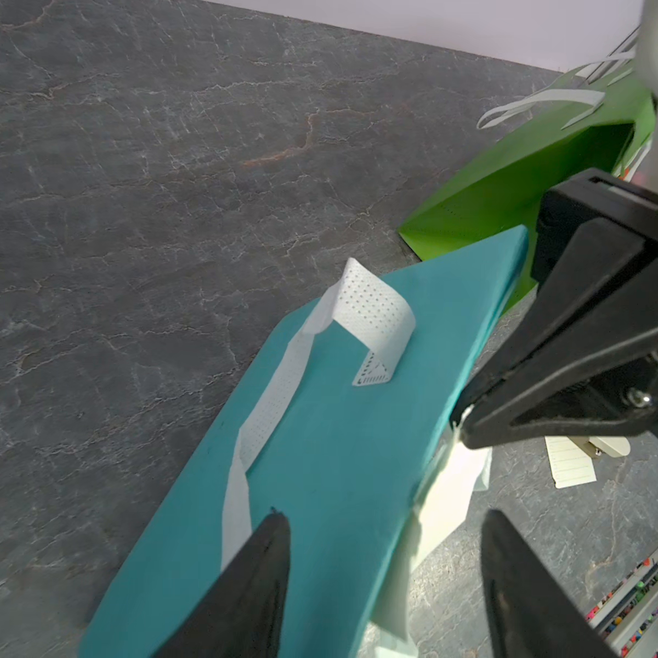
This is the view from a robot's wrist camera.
required vertical end effector shift to the green bag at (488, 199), wrist frame: up 3.1 cm
sideways offset of the white strap handle at (360, 300) from fingertips: left 0.7 cm
the white strap handle at (360, 300) vert. offset from the gripper's centerline, wrist cam: up 3.3 cm
